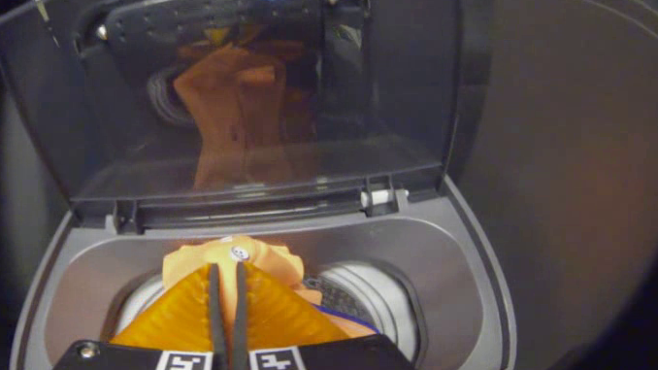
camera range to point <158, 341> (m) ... 0.076
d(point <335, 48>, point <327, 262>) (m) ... 0.216
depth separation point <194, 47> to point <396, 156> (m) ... 0.101
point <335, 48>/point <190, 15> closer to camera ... point <190, 15>
